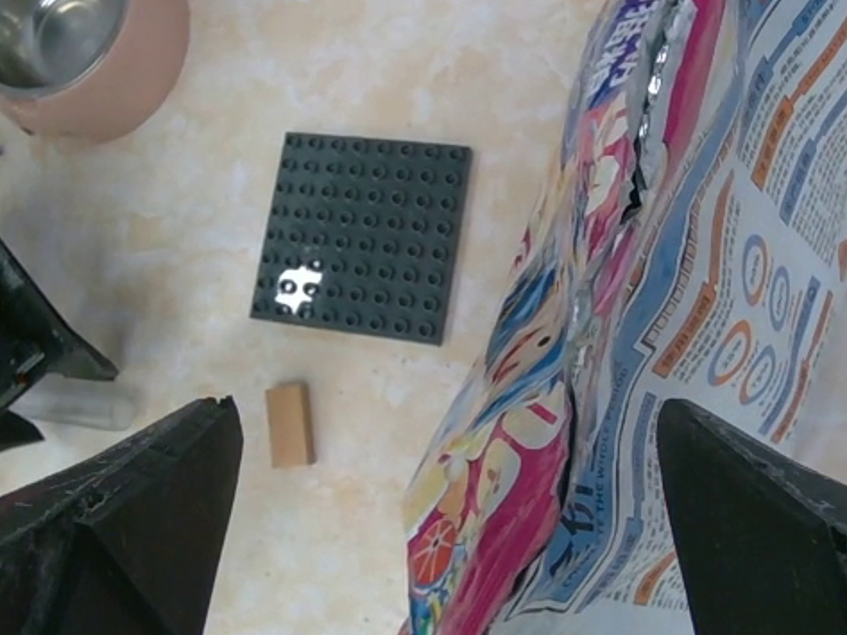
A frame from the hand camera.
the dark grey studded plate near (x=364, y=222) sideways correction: Left 5.8 centimeters.
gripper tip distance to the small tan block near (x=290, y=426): 35.2 centimeters.
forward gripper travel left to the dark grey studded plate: 28.0 centimeters.
